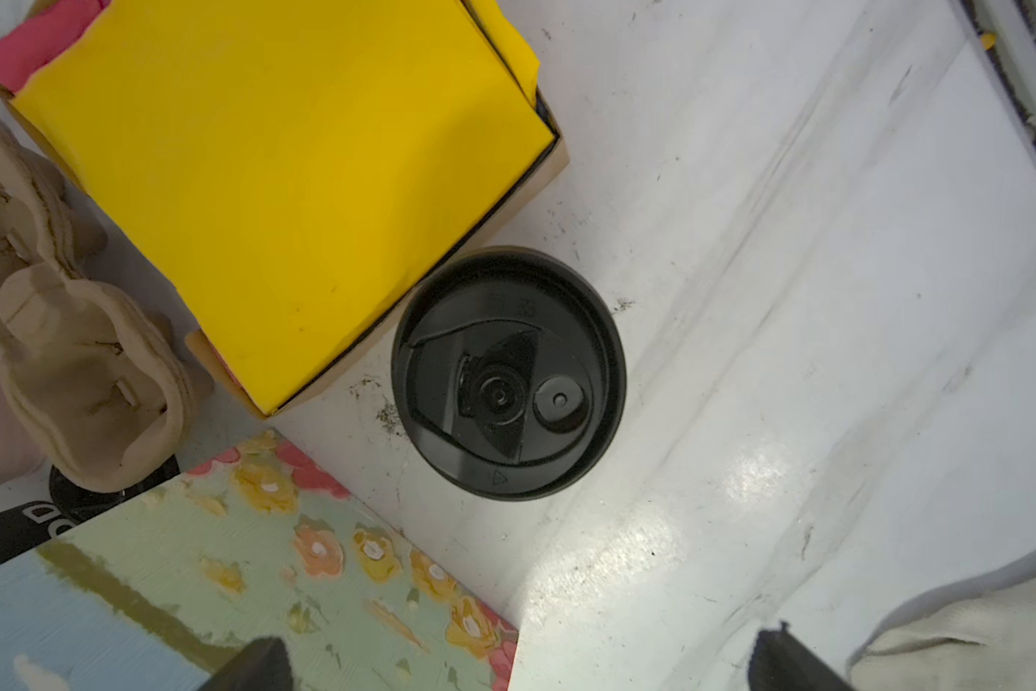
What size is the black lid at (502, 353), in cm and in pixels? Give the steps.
Physical size ~ 8.3 cm
Opposite edges: (473, 254), (543, 494)
Apparent size = sqrt((543 - 473)**2 + (494 - 254)**2) = 250 px
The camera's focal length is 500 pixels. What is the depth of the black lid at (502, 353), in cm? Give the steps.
Depth = focal length * physical size / apparent size = 500 * 8.3 / 250 = 16.6 cm
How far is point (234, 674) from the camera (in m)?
0.080
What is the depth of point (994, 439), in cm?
26.3
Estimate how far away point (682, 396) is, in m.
0.284
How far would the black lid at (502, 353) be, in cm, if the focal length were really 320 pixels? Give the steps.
Depth = focal length * physical size / apparent size = 320 * 8.3 / 250 = 10.6 cm
